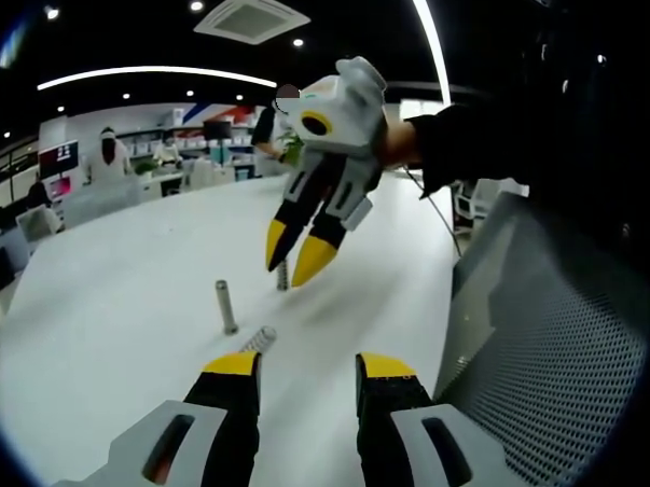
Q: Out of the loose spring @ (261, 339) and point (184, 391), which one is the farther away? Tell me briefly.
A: The loose spring @ (261, 339) lies farther out.
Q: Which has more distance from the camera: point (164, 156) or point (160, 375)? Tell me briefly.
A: Point (164, 156) is the farther one.
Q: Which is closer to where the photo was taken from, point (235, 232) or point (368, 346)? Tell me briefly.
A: Point (368, 346) is closest.
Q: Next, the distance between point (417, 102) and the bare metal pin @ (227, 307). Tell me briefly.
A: approx 529 cm
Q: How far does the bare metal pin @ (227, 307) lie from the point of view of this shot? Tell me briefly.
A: Estimated at 19 cm.
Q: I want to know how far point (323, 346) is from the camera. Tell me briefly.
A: Estimated at 20 cm.
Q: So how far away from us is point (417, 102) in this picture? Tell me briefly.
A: Depth: 394 cm.
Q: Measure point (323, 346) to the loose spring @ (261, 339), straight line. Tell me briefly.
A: ~6 cm
